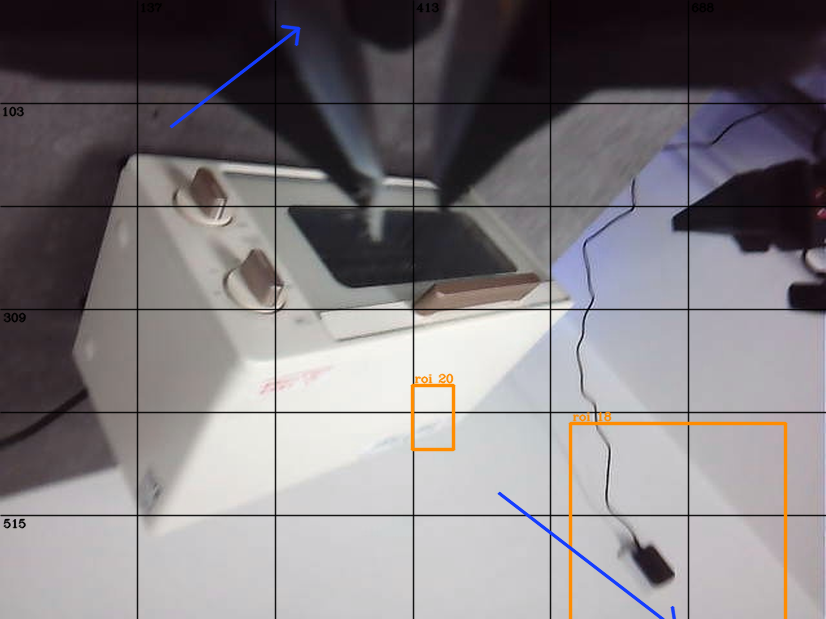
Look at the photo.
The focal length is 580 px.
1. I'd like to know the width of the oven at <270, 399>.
approximately 10.3 inches
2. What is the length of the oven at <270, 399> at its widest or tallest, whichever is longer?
approximately 15.6 inches
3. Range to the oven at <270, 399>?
approximately 13.4 inches
